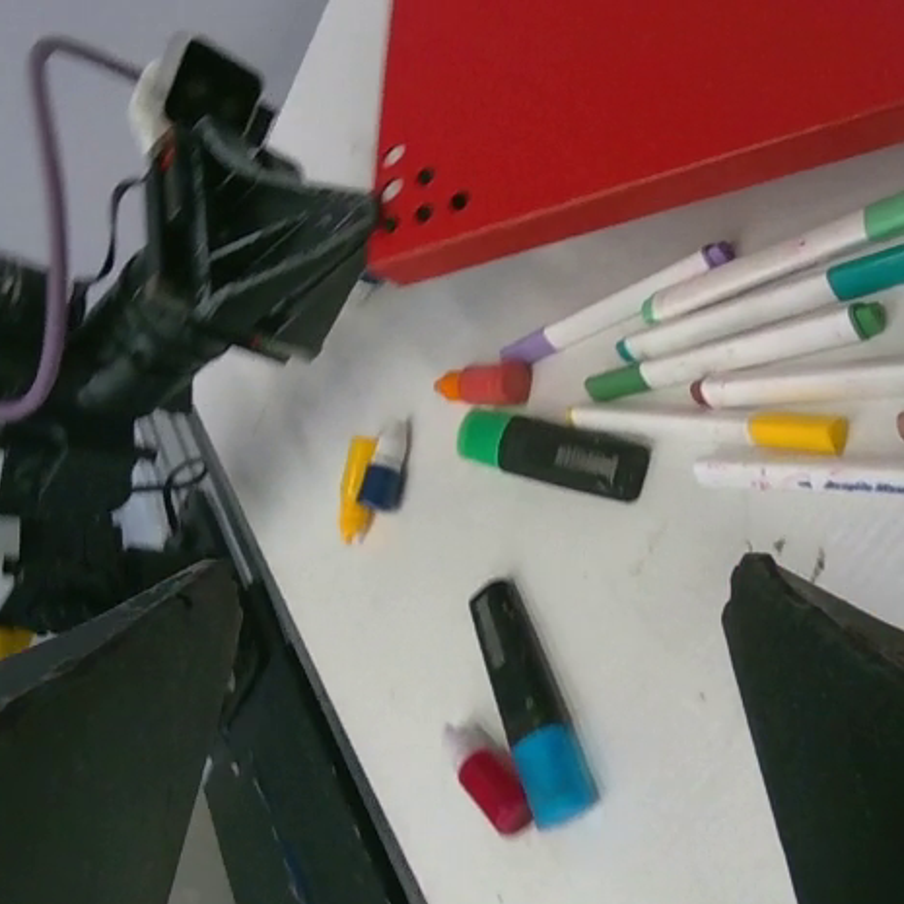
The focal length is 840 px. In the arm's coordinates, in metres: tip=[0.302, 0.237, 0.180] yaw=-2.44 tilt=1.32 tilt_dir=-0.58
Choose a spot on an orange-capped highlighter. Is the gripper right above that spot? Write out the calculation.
Orange-capped highlighter: pixel (490, 383)
Where the gripper would land: (890, 643)
Offset right in the picture ≈ -0.157 m
Offset up in the picture ≈ 0.132 m
Picture right, in the arm's axes = (cos(yaw), sin(yaw)) = (cos(-2.44), sin(-2.44)) = (-0.764, -0.645)
Picture up, in the arm's axes = (-sin(yaw), cos(yaw)) = (0.645, -0.764)
Move = offset right × picture right + offset up × picture up = -0.157 × (-0.764, -0.645) + 0.132 × (0.645, -0.764) = (0.205, 0.000) m
Goal = tip + move = (0.302, 0.237) + (0.205, 0.000) = (0.507, 0.237) m
Distance to move = √(0.205² + 0.000²) = 0.205 m
Lined up (within 0.02 m)? 0.205 ≥ 0.02, so no
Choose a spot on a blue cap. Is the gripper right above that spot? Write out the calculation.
Blue cap: pixel (553, 772)
Where the gripper would land: (890, 643)
Offset right in the picture ≈ -0.129 m
Offset up in the picture ≈ -0.039 m
Picture right, in the arm's axes = (cos(yaw), sin(yaw)) = (cos(-2.44), sin(-2.44)) = (-0.764, -0.645)
Picture up, in the arm's axes = (-sin(yaw), cos(yaw)) = (0.645, -0.764)
Move = offset right × picture right + offset up × picture up = -0.129 × (-0.764, -0.645) + (-0.039) × (0.645, -0.764) = (0.073, 0.113) m
Goal = tip + move = (0.302, 0.237) + (0.073, 0.113) = (0.375, 0.350) m
Distance to move = √(0.073² + 0.113²) = 0.135 m
Lined up (within 0.02 m)? 0.135 ≥ 0.02, so no
